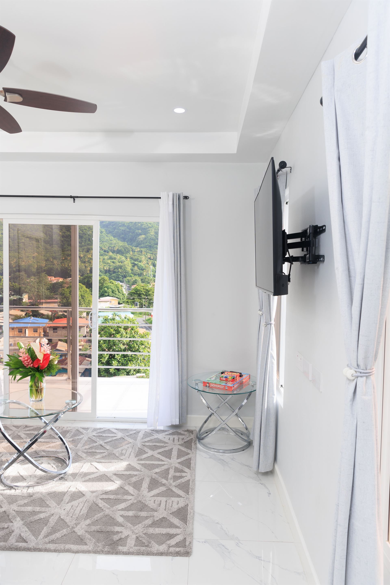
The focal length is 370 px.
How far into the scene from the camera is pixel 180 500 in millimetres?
2482

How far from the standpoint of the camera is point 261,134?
2865 mm

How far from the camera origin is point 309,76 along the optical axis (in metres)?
2.02

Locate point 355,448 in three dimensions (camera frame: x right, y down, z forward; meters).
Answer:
(0.47, 0.45, 1.08)

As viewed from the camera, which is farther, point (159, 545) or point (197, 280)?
point (197, 280)

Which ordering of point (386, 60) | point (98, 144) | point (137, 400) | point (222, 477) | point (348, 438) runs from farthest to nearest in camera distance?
point (137, 400)
point (98, 144)
point (222, 477)
point (348, 438)
point (386, 60)

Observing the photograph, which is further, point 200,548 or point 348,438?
point 200,548

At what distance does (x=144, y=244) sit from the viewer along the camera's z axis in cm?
394

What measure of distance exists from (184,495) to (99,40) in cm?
285

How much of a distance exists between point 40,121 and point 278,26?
7.53 feet

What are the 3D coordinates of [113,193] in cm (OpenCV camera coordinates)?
(-82, -99, 372)

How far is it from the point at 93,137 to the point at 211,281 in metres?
1.73

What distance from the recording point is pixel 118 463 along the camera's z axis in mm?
2953

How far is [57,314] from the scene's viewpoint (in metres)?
3.85

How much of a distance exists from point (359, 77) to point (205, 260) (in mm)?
2613

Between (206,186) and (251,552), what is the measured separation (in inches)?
117

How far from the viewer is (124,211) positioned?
3.73 m

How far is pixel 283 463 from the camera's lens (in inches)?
101

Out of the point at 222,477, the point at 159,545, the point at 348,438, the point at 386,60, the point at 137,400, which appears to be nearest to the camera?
the point at 386,60

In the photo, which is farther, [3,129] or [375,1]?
[3,129]

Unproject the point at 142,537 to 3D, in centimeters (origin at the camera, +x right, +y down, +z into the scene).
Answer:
(-30, 139, 211)

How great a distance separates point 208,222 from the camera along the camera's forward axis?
12.1ft

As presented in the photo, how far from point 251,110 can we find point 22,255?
2652 millimetres
